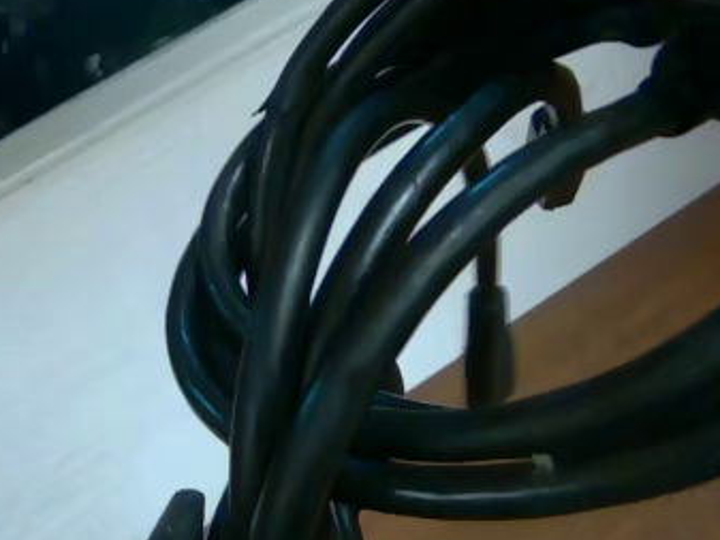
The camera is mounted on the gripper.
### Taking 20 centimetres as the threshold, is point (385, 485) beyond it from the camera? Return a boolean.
false

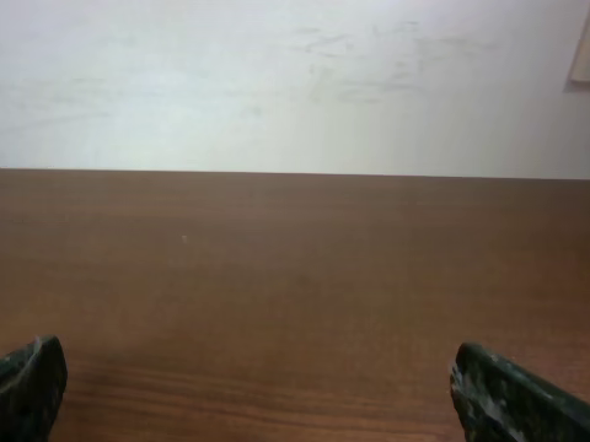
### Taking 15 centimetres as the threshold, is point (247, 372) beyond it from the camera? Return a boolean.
true

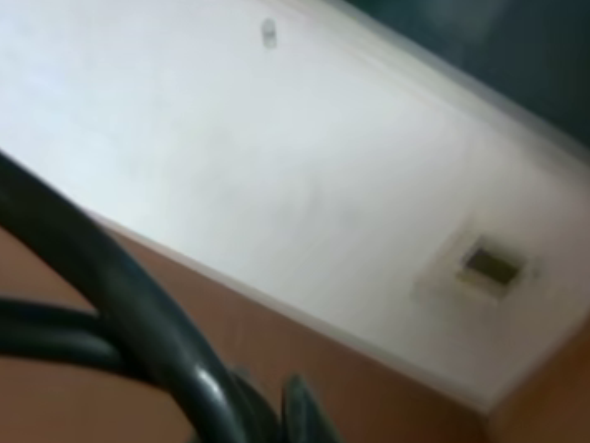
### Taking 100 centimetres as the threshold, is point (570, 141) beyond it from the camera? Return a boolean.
false

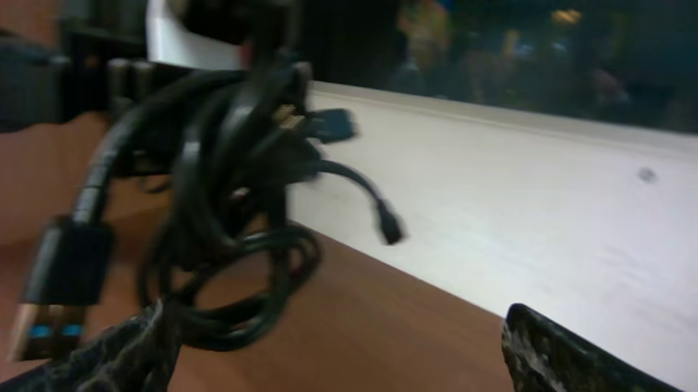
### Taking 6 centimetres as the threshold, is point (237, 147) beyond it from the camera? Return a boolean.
true

